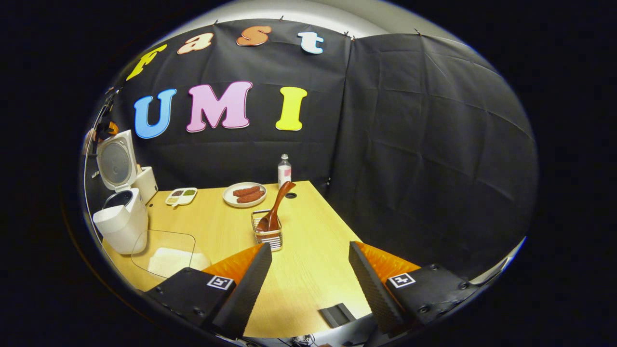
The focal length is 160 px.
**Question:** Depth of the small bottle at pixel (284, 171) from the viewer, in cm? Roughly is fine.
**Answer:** 71

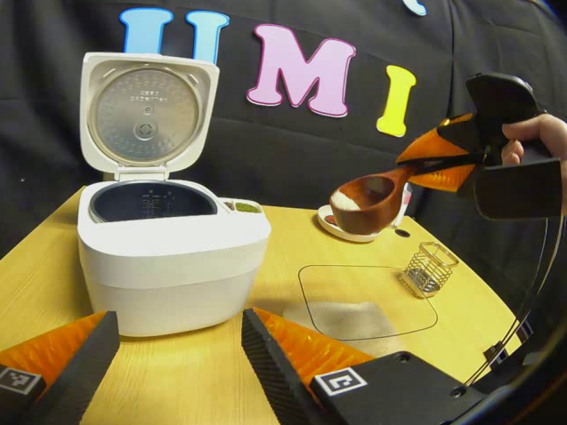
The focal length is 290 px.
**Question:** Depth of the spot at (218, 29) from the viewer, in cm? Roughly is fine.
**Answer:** 66

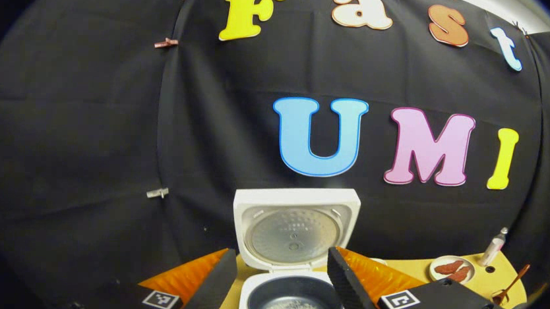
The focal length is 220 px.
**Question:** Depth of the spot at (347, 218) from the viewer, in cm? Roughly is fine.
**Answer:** 37

